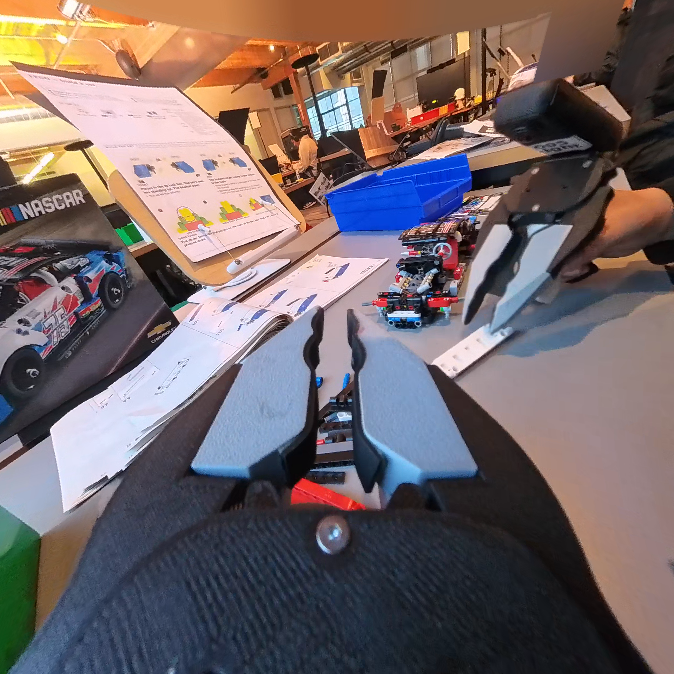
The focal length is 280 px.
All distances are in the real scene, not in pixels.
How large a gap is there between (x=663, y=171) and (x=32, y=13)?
6377 millimetres

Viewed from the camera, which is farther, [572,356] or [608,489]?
[572,356]

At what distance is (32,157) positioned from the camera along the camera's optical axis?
4.653 meters

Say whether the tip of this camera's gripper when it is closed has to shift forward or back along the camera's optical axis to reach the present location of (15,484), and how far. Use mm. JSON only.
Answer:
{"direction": "forward", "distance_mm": 145}

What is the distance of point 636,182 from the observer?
2.950 feet

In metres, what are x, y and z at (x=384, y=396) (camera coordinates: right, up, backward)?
(0.014, -0.017, -0.083)

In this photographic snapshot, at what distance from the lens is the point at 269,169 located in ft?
14.079

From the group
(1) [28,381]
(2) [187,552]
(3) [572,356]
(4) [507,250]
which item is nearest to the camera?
(2) [187,552]

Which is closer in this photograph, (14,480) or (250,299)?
(14,480)

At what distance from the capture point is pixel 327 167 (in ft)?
11.943

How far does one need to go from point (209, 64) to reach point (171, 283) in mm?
5342

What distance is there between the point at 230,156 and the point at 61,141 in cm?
673.1

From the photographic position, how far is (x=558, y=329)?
26.3cm

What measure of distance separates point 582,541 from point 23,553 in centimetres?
36.0

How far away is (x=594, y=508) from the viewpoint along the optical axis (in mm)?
151

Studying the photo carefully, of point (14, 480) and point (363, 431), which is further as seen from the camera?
point (14, 480)

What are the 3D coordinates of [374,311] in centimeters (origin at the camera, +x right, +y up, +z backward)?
(5.1, 3.5, -38.6)

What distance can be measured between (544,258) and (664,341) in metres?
0.111

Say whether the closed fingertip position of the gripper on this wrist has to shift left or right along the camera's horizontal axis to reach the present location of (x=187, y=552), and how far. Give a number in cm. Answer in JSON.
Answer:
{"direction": "left", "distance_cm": 2.5}

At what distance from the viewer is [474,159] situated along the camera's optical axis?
2.324 feet

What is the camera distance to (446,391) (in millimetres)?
85

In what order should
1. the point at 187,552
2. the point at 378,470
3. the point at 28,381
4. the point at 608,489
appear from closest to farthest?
the point at 187,552 < the point at 378,470 < the point at 608,489 < the point at 28,381

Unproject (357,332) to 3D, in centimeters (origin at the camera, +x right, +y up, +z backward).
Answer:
(0.8, 0.2, -11.3)

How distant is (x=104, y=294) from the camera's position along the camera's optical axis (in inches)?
16.89

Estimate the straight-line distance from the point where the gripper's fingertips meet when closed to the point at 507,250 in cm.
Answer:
20.8

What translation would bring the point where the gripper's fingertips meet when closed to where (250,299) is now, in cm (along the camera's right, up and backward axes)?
(-16.3, 5.5, -38.3)

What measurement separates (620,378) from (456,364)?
11.1cm
